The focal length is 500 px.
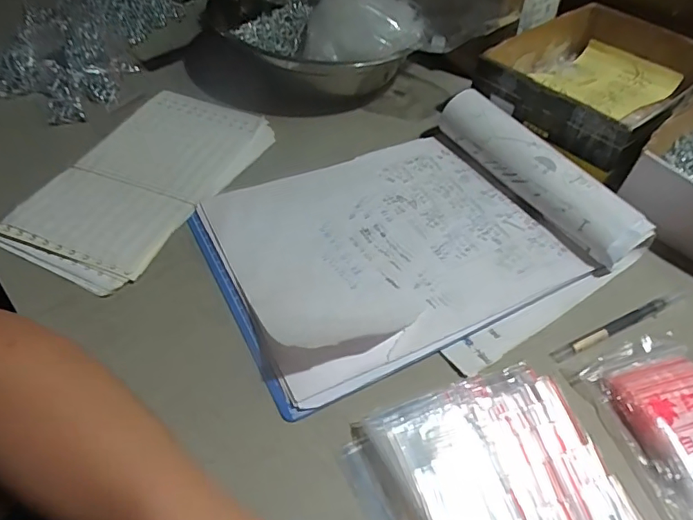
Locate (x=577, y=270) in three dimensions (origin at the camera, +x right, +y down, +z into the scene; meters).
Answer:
(0.191, 0.008, 0.419)

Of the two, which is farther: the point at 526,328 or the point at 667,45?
the point at 667,45

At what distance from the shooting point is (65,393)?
0.254 meters

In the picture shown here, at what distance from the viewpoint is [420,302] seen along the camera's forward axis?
0.388m

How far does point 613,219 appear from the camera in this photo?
41.2 cm

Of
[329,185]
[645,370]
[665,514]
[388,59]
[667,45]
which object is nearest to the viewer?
[665,514]

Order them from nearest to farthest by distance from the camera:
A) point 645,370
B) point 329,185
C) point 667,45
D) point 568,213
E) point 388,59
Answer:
point 645,370 < point 568,213 < point 329,185 < point 388,59 < point 667,45

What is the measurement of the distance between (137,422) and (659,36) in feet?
2.316

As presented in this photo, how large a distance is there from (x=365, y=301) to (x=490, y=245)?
0.126 m

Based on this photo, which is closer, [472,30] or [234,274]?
[234,274]

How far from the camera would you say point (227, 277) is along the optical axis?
15.79 inches

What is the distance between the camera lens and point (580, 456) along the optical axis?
0.310 meters

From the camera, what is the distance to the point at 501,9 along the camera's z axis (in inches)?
20.27

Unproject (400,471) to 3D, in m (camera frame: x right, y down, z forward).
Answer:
(0.032, 0.125, 0.299)

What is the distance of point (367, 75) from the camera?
56.0 cm

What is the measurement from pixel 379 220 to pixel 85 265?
245 millimetres

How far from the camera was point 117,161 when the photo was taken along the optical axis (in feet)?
1.630

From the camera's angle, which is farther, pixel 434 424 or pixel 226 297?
pixel 226 297

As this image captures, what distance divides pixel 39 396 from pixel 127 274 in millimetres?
153

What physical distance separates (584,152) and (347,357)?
1.035ft

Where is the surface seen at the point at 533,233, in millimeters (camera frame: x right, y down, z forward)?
(163, -23, 440)

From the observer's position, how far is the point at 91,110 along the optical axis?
59.9cm

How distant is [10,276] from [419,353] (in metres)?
0.334
